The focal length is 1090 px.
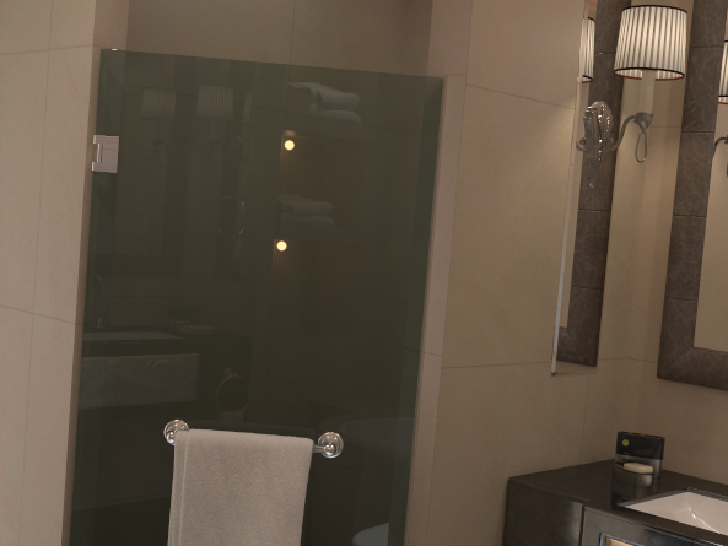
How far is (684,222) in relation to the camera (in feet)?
9.30

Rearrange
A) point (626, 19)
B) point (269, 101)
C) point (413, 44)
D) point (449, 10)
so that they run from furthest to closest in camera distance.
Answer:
point (269, 101) > point (413, 44) > point (626, 19) > point (449, 10)

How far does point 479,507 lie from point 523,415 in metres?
0.26

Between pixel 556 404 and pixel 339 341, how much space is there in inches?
118

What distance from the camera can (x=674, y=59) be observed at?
2.61m

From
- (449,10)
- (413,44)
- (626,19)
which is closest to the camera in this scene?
(449,10)

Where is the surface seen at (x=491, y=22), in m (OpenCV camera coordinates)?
(0.29, -0.57, 2.47)

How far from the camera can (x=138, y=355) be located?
18.6ft

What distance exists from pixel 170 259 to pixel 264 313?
1.89ft

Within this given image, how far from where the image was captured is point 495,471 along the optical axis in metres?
2.63

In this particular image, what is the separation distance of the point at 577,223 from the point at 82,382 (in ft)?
10.6

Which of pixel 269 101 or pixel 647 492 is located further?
pixel 269 101

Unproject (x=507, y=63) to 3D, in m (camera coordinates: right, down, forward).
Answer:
(0.33, -0.49, 2.52)

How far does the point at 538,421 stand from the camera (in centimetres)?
274

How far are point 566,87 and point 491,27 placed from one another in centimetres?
32

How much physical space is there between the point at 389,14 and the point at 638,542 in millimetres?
2314

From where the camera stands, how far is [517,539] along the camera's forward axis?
263 cm

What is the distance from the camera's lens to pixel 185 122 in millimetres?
5912

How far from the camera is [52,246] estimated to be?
2604 mm

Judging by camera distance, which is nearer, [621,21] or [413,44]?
[621,21]

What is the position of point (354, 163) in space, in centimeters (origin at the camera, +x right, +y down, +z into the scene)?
(-5, -59, 590)

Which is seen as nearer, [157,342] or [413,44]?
[413,44]

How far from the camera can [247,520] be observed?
8.00ft
